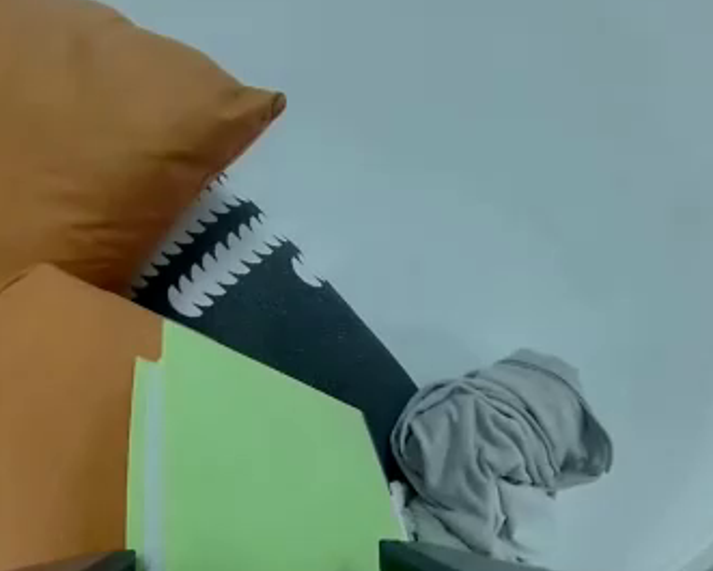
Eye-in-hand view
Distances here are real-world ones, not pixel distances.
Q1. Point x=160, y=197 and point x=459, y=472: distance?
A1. Estimated: 35.2 cm.

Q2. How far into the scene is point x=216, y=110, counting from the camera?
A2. Around 23.3 cm.

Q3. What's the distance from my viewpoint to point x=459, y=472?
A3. Roughly 27.7 cm.

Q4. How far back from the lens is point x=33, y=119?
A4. I'd say 18.2 cm.

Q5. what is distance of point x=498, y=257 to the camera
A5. Maybe 44.2 cm.

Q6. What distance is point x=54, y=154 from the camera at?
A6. 18.5 cm, roughly.

